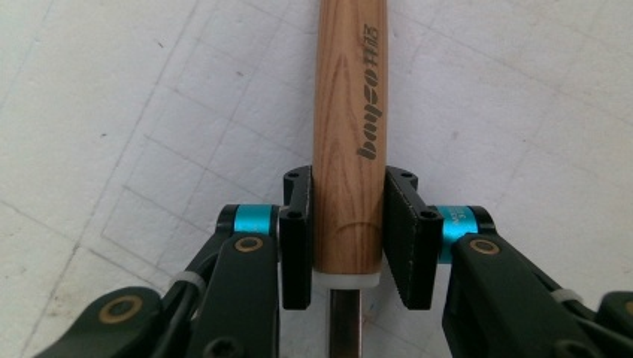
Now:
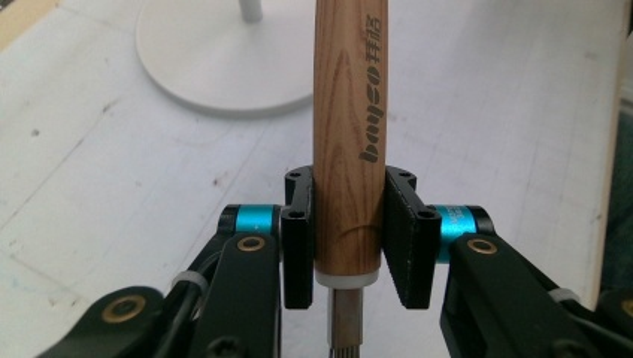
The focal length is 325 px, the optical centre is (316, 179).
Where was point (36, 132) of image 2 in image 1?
out of view
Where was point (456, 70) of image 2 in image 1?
out of view
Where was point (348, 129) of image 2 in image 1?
moved
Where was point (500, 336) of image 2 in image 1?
on the gripper
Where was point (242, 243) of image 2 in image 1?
on the gripper
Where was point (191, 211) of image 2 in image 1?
[141, 32]
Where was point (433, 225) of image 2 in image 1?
on the gripper
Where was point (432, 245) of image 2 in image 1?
on the gripper
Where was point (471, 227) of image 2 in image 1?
on the gripper
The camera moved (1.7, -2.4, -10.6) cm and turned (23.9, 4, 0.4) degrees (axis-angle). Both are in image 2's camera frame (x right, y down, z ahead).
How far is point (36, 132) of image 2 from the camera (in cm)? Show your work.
In image 1: out of view, so can't triangulate
Depth by eye ≈ 25.4 cm
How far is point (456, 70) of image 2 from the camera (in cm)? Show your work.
In image 1: out of view, so can't triangulate
Depth by eye ≈ 28.3 cm
